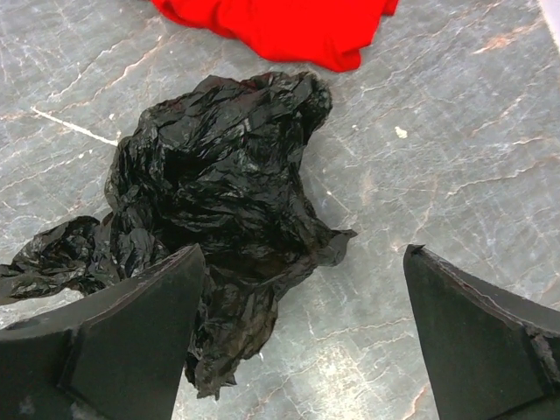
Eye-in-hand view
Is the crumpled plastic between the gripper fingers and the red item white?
No, the crumpled plastic is black.

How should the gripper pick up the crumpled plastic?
Pinch a raised fold gently and lift slowly.

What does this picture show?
A crumpled black plastic bag lies on a gray, veined stone-like surface, with a red item at the top edge and two dark gripper fingers at the bottom.

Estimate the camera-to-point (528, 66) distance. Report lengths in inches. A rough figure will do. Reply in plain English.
Maybe 11 in.

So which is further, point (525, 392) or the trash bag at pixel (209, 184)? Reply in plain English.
It would be the trash bag at pixel (209, 184).

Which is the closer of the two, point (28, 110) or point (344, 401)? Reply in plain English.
The nearer one is point (344, 401).

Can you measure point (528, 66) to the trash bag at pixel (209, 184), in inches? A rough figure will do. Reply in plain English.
Looks like 10 in.

